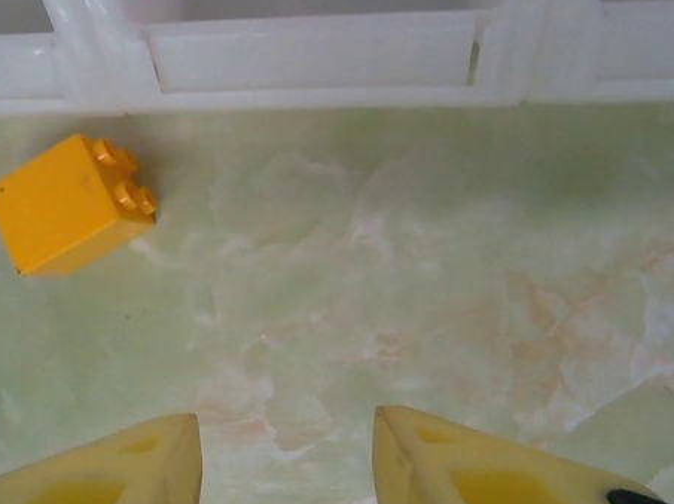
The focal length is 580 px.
Q: Point to an orange brick, then give the depth in centimetres.
A: 70,205, 18cm
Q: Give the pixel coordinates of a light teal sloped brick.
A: I don't see any light teal sloped brick in this image.
